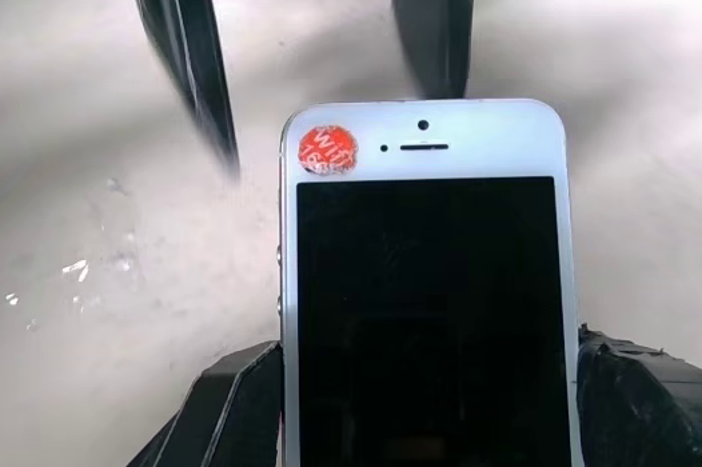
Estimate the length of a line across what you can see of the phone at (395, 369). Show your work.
Physical size ≈ 5.3 cm
Edge pixels: (285, 372), (577, 365)
Size in the image = √((577 − 285)² + (372 − 365)²) = 292 px
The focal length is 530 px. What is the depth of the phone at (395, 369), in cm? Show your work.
Depth = focal length × physical size ÷ size in the image = 530 × 5.3 ÷ 292 = 9.6 cm
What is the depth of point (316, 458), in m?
0.092
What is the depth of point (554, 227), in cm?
10.2
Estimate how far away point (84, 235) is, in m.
0.188
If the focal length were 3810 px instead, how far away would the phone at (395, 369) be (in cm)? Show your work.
Depth = focal length × physical size ÷ size in the image = 3810 × 5.3 ÷ 292 = 69.2 cm
